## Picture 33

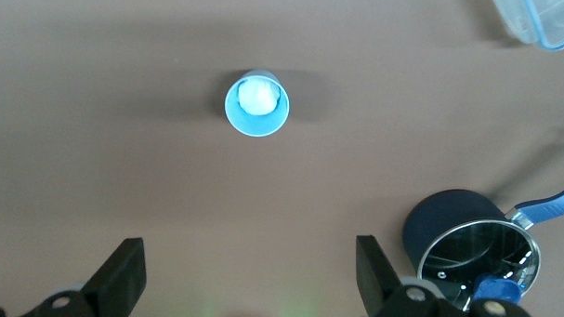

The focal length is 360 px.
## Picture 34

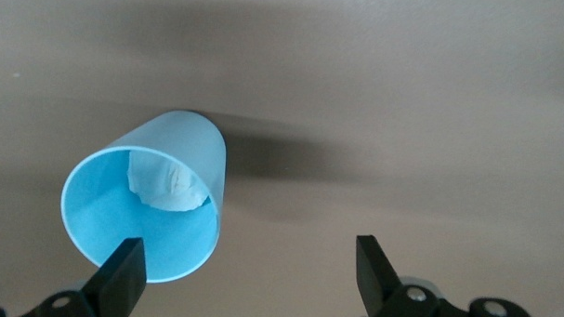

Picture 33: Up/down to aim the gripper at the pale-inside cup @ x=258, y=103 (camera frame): Up.
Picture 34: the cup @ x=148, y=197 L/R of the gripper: Left.
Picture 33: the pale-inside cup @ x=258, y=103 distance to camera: 492 mm.
